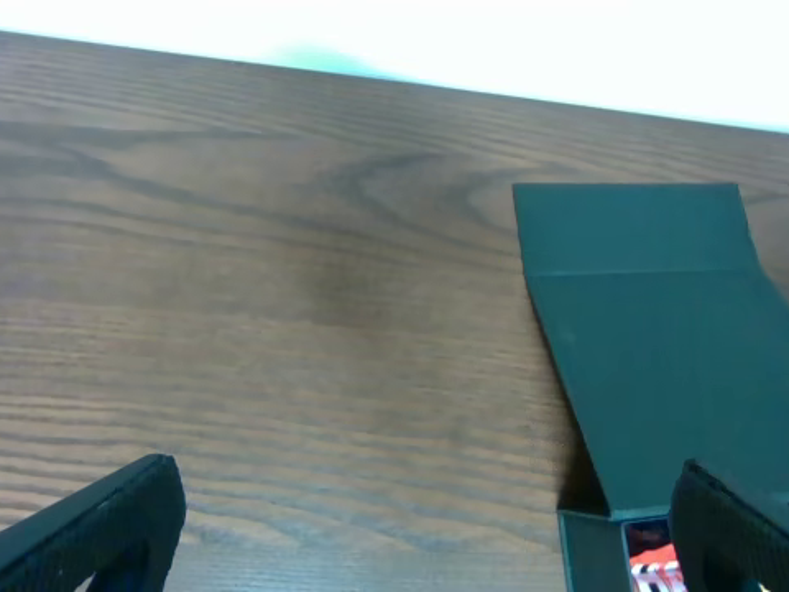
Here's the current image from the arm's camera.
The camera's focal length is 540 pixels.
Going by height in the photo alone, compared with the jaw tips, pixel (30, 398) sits higher.
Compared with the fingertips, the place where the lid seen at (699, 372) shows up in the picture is higher.
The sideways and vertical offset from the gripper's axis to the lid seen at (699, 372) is 7.2 in right and 5.0 in down.
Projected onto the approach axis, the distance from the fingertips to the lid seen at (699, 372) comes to 8.7 in.
